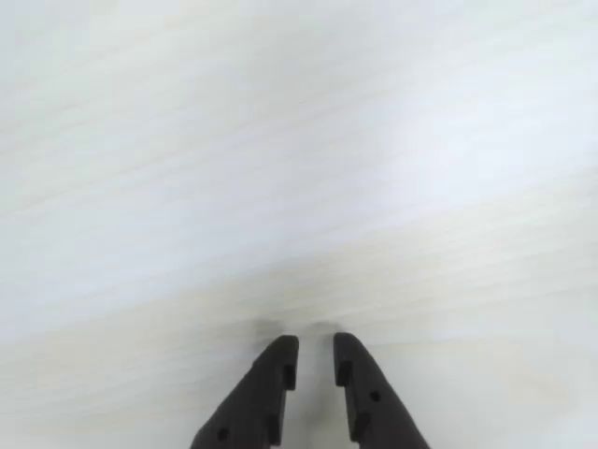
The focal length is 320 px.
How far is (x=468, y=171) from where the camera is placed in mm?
113

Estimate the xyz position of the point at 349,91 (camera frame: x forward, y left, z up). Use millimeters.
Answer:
(119, -28, 56)

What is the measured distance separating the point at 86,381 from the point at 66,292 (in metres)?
0.038

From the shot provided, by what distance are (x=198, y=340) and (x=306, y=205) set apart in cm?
6.8

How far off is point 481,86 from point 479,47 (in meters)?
0.014

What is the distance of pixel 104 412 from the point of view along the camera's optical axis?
137mm

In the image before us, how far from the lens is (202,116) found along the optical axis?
0.126 metres

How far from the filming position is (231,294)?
12.6 centimetres

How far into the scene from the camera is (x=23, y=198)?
0.452 ft

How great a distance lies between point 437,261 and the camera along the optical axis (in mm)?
115

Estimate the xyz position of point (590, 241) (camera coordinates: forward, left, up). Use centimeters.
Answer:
(10.8, -10.8, 0.1)

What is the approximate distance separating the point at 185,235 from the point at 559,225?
132 millimetres

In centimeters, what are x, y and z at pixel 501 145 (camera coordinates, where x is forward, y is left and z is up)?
(11.1, -7.8, 3.4)

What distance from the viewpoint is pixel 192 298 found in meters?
0.128

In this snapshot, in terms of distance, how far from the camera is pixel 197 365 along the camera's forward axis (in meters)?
0.130

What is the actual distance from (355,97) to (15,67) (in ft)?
0.474

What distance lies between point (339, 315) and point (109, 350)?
0.094 meters

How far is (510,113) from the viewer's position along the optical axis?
0.362 ft
